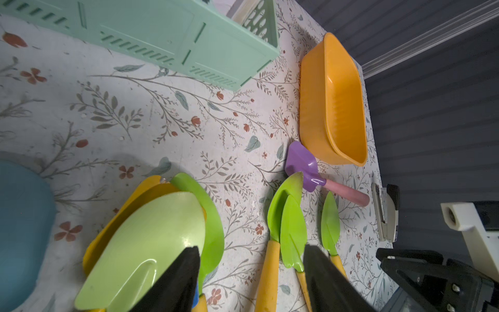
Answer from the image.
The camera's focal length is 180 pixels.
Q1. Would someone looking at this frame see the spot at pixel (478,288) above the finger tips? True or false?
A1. false

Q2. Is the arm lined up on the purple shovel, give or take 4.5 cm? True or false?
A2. false

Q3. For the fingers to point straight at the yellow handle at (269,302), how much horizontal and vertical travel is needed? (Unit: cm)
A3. 2.4 right / 14.3 down

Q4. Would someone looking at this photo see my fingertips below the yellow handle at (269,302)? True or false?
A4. false

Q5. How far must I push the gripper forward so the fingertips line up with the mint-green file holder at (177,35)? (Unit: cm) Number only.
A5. 12.0

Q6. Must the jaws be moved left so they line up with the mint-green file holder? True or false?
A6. true

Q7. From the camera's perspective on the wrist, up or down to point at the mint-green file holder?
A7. up

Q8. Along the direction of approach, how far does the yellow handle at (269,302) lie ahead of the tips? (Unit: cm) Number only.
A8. 4.5

